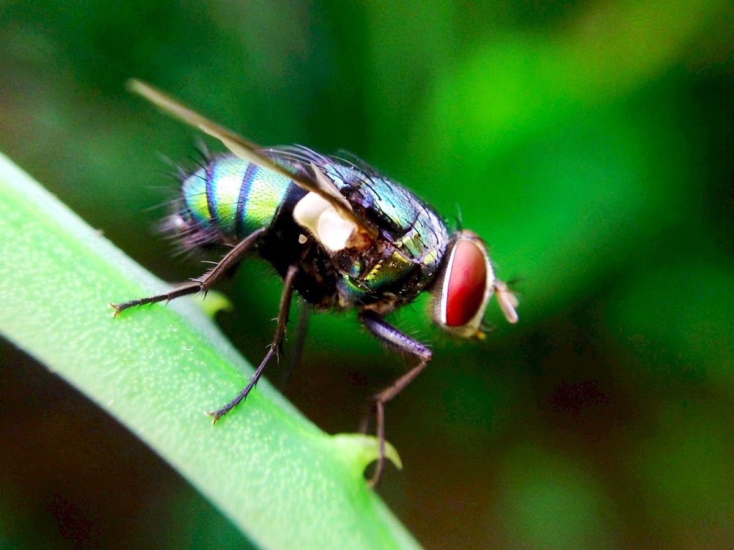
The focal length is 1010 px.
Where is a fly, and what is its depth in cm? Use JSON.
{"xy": [329, 244], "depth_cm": 2.4}
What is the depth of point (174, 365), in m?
0.02
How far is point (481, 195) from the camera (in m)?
0.03
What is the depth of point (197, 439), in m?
0.02
